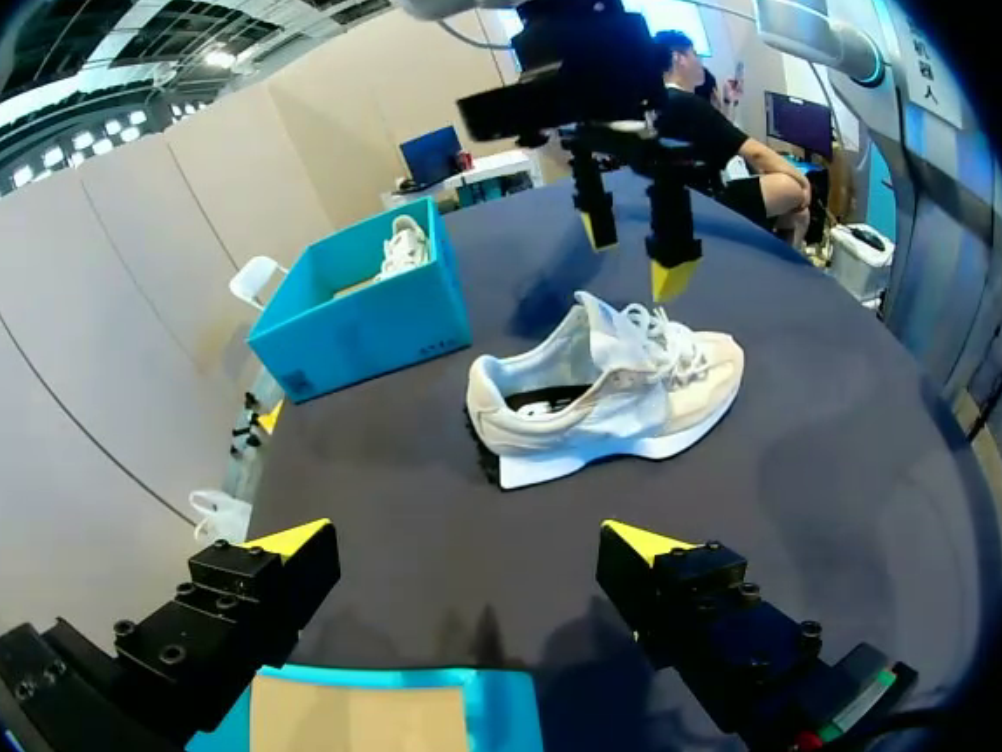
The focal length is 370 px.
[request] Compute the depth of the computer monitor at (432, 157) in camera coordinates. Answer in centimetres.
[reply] Roughly 151.4 cm
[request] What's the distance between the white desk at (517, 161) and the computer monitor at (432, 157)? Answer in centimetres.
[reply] Roughly 42.1 cm
